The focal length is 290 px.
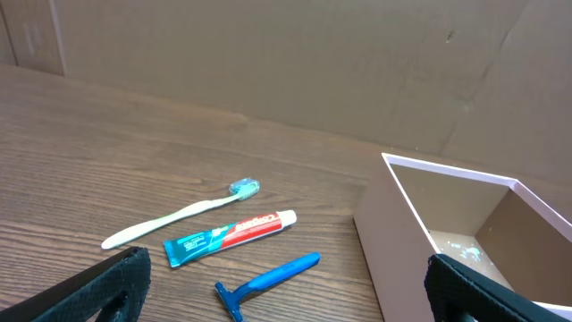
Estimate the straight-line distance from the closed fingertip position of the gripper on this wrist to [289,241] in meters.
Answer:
0.24

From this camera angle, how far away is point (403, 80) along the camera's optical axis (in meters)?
0.56

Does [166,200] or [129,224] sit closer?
[129,224]

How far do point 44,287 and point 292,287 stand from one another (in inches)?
8.16

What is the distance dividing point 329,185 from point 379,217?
0.462 feet

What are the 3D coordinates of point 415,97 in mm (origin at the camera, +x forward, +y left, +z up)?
(573, -254, 128)

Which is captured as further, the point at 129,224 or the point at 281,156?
the point at 281,156

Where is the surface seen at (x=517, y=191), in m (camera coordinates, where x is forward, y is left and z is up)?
(0.353, -0.284, -0.037)

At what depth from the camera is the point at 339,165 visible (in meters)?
0.51

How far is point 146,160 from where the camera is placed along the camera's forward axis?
402mm

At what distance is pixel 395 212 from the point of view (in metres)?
0.28

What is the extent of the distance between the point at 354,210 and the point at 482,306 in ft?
1.13

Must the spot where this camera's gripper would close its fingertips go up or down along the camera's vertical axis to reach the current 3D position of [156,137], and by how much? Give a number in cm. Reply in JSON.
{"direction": "up", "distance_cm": 7.3}

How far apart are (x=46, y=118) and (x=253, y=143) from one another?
0.32 m

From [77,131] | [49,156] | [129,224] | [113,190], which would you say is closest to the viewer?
[129,224]

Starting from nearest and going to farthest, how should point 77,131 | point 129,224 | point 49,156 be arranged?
point 129,224 → point 49,156 → point 77,131

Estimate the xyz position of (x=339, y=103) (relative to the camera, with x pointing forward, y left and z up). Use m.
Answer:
(0.584, -0.105, 0.118)

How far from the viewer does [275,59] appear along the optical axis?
542mm

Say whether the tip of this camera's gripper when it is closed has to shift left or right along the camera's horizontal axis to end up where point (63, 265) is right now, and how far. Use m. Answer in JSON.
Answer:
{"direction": "left", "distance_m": 0.193}

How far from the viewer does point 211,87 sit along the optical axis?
57.4cm

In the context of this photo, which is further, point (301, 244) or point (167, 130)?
point (167, 130)

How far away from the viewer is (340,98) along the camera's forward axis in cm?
57.9

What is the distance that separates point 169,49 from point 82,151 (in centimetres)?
25.3

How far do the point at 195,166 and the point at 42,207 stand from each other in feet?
0.57

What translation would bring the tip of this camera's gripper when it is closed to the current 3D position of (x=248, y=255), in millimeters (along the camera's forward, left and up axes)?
(207, 39, -64)

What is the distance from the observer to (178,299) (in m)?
0.25

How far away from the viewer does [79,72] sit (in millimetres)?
568
